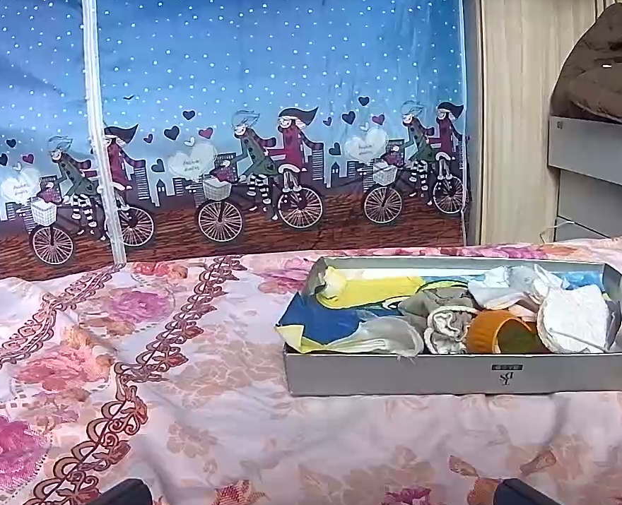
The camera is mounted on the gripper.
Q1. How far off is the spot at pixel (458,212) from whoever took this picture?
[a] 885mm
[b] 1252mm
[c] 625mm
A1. [b] 1252mm

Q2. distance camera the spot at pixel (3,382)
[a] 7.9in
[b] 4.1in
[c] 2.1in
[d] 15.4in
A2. [d] 15.4in

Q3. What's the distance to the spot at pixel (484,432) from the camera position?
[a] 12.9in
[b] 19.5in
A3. [a] 12.9in

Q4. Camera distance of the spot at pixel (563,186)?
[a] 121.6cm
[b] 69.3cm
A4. [a] 121.6cm

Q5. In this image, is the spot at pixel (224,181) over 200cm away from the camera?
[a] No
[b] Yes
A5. [a] No

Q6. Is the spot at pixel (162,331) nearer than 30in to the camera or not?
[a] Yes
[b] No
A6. [a] Yes

